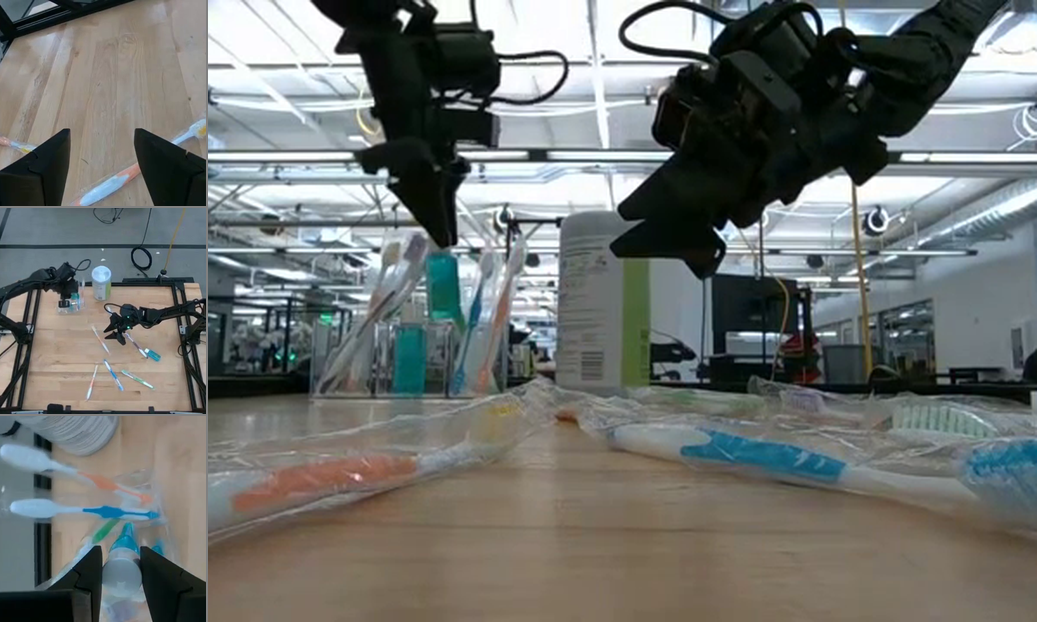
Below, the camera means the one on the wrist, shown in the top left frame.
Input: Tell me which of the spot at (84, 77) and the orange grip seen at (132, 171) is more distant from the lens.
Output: the spot at (84, 77)
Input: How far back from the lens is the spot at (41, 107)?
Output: 31.6 cm
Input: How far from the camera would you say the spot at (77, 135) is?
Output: 25.9 cm
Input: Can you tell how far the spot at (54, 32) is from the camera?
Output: 47.5 cm
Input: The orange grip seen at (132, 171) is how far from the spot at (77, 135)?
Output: 9.0 cm
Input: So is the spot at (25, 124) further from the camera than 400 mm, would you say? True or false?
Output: false
